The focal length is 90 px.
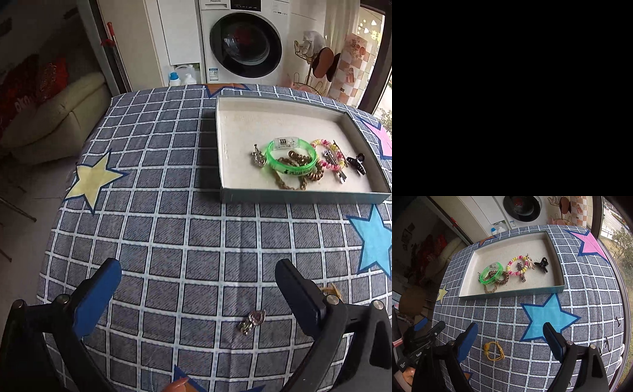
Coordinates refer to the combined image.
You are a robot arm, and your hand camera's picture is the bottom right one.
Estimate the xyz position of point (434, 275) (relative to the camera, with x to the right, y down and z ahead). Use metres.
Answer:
(-1.239, -0.386, 1.108)

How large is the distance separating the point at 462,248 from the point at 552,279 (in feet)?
4.615

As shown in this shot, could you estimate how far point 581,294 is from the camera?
0.166 m

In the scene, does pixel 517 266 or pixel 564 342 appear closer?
pixel 564 342

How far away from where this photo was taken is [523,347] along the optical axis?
18.0 centimetres

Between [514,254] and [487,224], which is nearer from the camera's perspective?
[514,254]

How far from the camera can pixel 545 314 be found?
186mm

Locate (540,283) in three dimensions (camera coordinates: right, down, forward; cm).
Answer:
(7.2, -3.7, 21.1)

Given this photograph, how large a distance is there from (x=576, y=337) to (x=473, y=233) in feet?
4.354

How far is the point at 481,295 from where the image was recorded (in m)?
0.230

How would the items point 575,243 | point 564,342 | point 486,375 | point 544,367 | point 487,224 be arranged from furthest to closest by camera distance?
point 487,224 → point 575,243 → point 486,375 → point 544,367 → point 564,342

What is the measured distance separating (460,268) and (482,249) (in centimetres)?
14.8

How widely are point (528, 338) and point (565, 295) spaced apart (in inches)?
4.97

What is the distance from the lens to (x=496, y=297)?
0.244m

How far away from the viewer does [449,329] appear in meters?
0.281

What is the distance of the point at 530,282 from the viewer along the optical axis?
0.723 ft

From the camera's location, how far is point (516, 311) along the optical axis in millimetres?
214
